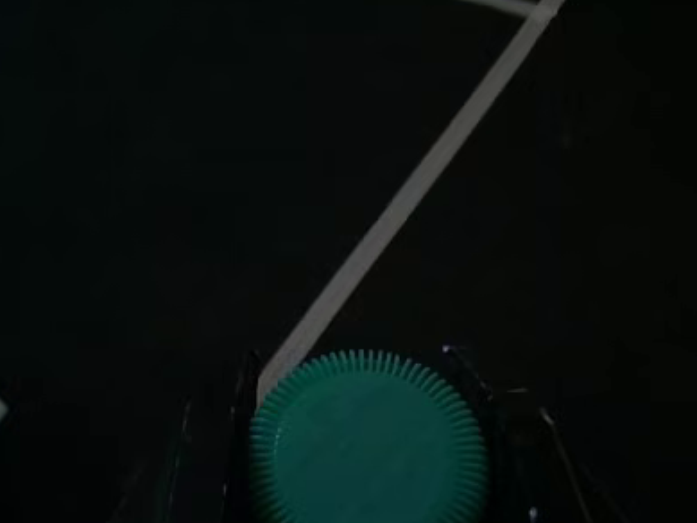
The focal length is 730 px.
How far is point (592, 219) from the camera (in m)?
0.970
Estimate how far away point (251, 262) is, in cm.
105.6
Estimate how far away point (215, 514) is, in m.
0.074
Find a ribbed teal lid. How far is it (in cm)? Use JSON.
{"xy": [368, 452], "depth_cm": 8.2}
